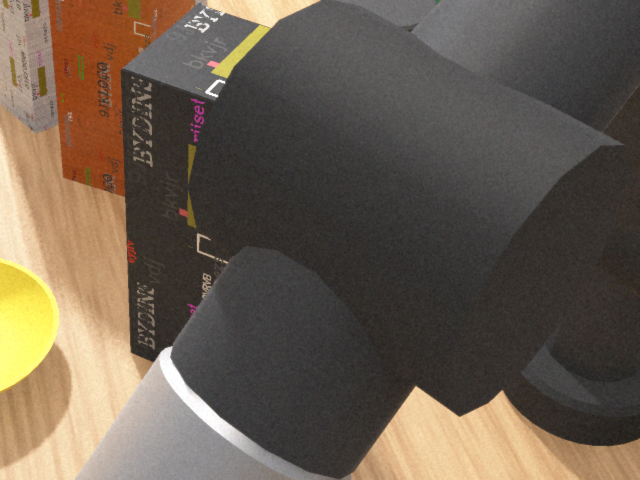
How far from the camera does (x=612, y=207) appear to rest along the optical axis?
0.286 m

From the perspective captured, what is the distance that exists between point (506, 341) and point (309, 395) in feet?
0.172

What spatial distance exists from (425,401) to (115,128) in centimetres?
27.2

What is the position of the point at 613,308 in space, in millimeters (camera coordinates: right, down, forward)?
(158, 37, 577)

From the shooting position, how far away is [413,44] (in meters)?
0.277

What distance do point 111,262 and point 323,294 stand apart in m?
0.456

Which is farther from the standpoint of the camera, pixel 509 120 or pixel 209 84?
pixel 209 84

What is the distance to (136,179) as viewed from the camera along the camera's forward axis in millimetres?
549

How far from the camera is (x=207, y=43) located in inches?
20.91

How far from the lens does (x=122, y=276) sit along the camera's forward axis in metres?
0.690

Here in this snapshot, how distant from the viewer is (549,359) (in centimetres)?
62.3

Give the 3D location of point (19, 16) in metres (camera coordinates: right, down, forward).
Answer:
(-0.205, -0.153, 0.730)

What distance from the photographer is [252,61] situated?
0.273 m

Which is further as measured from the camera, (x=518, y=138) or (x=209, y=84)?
(x=209, y=84)

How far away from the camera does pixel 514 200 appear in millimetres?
239

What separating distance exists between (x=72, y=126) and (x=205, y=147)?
46.9 cm

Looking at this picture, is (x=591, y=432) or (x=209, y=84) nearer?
(x=209, y=84)

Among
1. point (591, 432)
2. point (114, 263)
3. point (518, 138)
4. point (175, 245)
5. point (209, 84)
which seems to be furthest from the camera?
point (114, 263)

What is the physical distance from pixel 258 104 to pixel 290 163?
0.018 meters

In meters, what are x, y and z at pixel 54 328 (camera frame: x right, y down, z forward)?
(-0.153, 0.051, 0.617)

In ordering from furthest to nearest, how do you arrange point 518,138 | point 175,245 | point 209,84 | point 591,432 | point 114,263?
point 114,263 > point 591,432 > point 175,245 > point 209,84 > point 518,138

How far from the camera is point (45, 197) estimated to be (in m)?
0.740

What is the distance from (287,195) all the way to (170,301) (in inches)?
13.56
